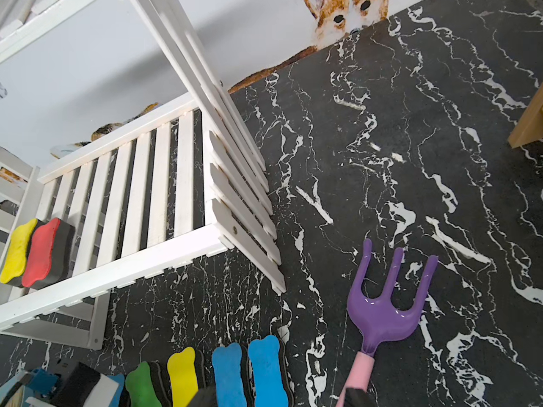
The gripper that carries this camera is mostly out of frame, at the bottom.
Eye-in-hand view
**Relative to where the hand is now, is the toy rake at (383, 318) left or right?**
right

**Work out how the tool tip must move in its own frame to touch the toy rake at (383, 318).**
right by 10.1 centimetres, down by 10.4 centimetres and forward by 16.1 centimetres

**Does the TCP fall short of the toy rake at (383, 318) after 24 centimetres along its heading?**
nope

